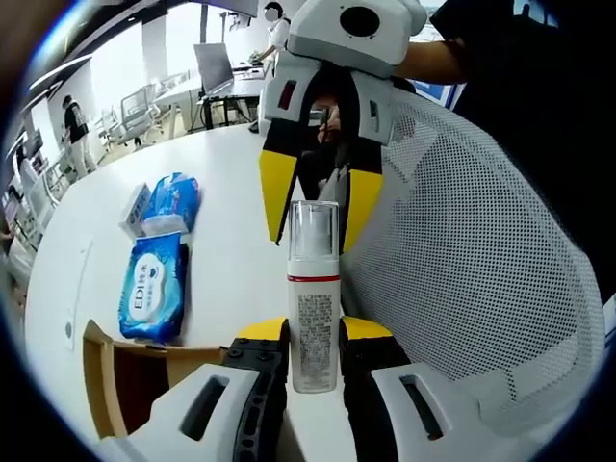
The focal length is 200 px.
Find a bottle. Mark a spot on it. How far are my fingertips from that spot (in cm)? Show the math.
Where the fingertips would meet: at (311, 307), depth ≈ 12.4 cm
Bottle: at (313, 267), depth ≈ 10.2 cm
Ahead = object depth − fingertip depth = 10.2 − 12.4 = -2.2 cm
Right of the fingertips ≈ 0.2 cm
Down from the fingertips ≈ -3.1 cm
Distance = √(ahead² + right² + down²) = √((-2.2)² + 0.2² + (-3.1)²) = 3.8 cm
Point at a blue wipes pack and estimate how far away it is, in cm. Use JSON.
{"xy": [150, 315], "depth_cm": 19.2}
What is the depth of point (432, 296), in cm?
18.4
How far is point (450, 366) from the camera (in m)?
0.136
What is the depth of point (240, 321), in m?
0.242
